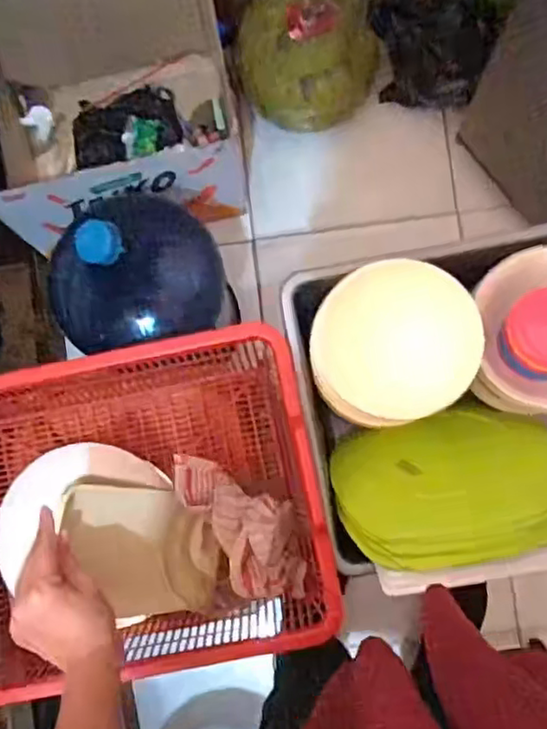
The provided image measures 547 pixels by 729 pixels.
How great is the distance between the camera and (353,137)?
1355 mm

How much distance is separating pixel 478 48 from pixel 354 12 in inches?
9.04

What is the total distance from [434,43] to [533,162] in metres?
0.28

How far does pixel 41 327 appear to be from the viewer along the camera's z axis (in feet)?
4.22

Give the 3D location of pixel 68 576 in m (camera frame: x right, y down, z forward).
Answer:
(-0.164, 0.169, 0.506)

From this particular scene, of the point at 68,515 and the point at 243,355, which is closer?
the point at 68,515

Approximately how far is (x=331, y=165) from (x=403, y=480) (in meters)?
0.90

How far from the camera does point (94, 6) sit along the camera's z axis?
1326 millimetres

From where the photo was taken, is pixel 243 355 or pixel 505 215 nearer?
pixel 243 355

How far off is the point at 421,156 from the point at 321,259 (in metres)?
0.28

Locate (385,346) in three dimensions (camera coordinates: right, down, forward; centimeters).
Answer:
(10.4, -1.6, 61.6)

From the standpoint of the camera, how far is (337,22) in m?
1.16

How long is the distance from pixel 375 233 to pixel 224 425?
0.75 metres

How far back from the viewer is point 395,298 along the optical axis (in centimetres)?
62.0

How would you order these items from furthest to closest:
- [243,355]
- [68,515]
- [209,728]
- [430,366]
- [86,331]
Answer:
[209,728]
[86,331]
[243,355]
[430,366]
[68,515]

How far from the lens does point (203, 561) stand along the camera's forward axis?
0.69m

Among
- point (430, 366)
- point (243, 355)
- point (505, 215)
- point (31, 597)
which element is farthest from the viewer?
point (505, 215)

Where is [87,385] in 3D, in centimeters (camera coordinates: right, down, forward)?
(-21.7, 2.5, 75.6)

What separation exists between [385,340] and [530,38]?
2.630 ft

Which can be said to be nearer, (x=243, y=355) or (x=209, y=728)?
(x=243, y=355)

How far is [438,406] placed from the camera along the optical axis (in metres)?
0.61

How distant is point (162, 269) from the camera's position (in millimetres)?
1019

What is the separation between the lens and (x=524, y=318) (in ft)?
2.06
